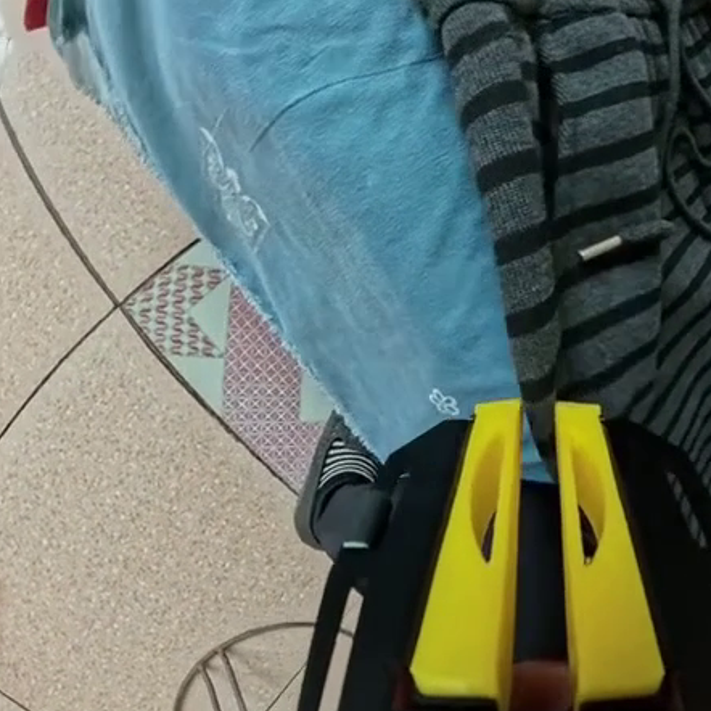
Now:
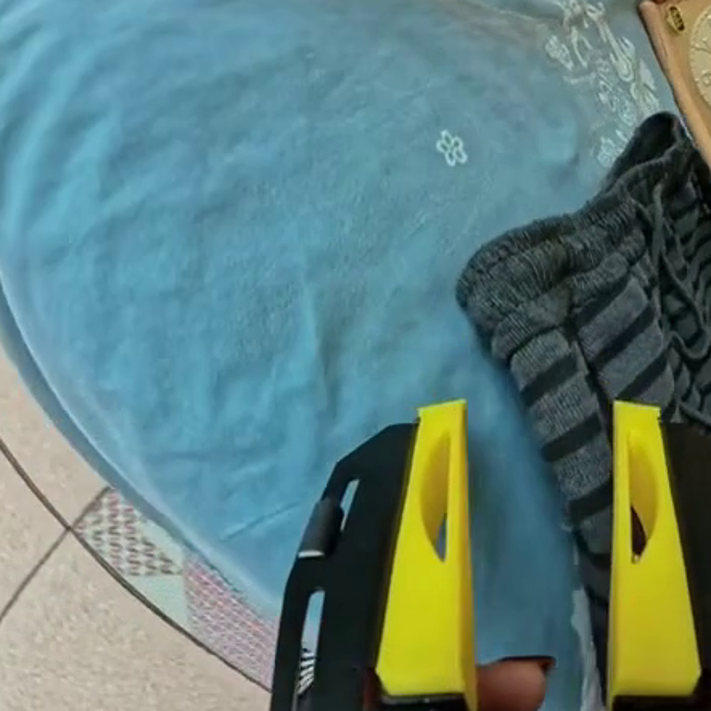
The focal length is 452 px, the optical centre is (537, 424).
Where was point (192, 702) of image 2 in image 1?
[208, 489]
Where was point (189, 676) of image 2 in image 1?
[210, 462]
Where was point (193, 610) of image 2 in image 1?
[228, 396]
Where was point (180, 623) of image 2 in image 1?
[214, 407]
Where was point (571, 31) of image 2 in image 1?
out of view
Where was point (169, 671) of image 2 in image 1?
[192, 455]
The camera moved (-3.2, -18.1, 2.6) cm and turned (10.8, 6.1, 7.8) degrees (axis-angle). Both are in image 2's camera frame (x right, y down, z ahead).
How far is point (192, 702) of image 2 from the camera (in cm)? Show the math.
Match in image 1: (208, 489)
Lens distortion: too large to triangulate
Estimated depth ≈ 61.9 cm
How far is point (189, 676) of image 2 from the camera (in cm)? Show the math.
Match in image 1: (210, 462)
Lens distortion: too large to triangulate
Estimated depth ≈ 63.0 cm
